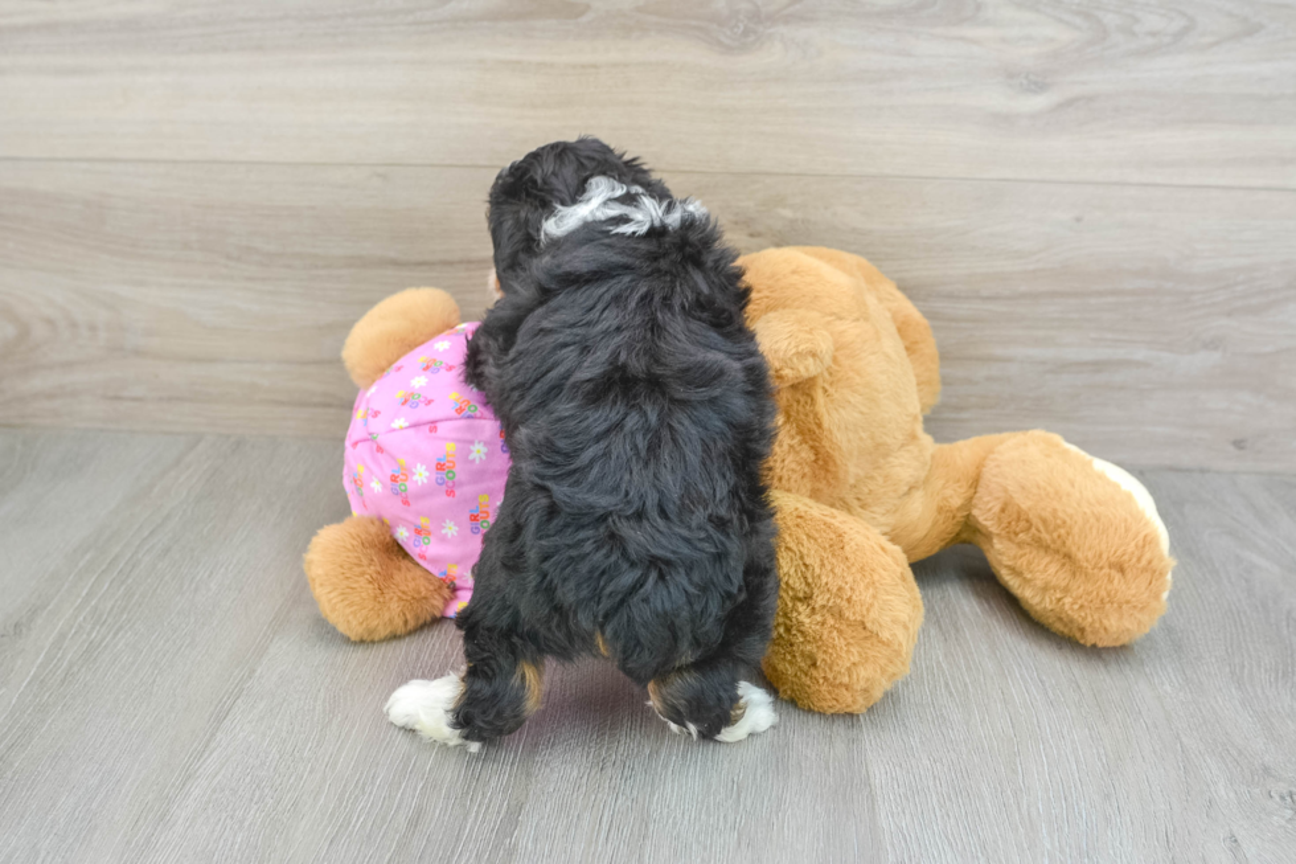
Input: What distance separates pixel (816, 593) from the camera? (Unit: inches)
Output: 25.2 inches
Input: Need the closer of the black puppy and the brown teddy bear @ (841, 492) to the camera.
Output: the black puppy
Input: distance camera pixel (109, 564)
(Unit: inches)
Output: 30.9 inches
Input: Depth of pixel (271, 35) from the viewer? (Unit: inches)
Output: 31.7 inches
